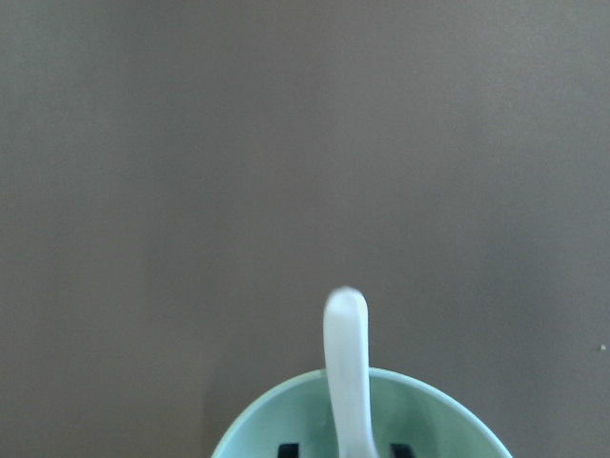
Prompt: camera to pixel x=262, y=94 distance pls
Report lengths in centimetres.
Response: 27.1cm

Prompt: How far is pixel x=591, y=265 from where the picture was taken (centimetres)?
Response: 21.6cm

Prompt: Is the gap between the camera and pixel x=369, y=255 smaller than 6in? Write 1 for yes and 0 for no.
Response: 0

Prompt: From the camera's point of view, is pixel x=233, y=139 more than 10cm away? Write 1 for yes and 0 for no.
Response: 1

